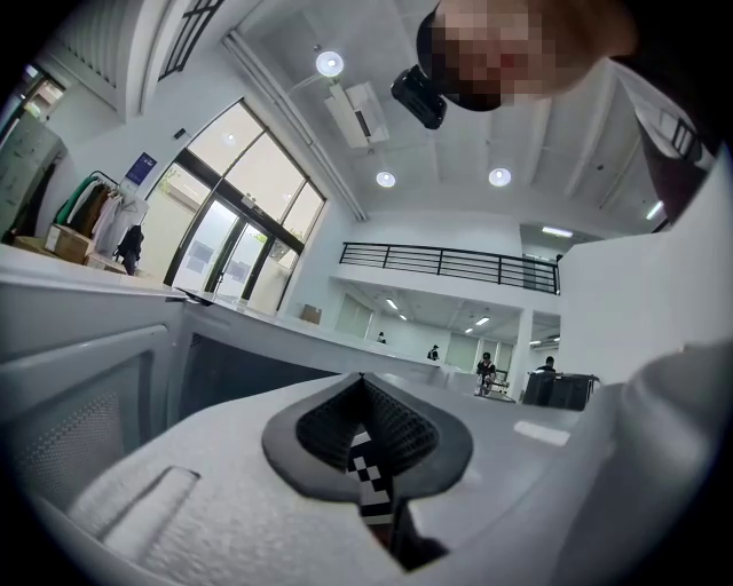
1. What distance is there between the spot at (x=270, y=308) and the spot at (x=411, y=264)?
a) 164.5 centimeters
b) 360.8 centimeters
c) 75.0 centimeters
b
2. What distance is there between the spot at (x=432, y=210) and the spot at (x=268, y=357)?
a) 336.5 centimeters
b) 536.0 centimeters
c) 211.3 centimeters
b
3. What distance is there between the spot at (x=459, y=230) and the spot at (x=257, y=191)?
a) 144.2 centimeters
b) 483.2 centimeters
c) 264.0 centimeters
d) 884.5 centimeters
b
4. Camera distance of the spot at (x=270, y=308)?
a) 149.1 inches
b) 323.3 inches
a
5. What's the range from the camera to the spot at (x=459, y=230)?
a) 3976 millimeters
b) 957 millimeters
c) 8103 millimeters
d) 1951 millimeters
a
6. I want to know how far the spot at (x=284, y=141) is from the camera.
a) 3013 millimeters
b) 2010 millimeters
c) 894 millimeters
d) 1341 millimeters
a
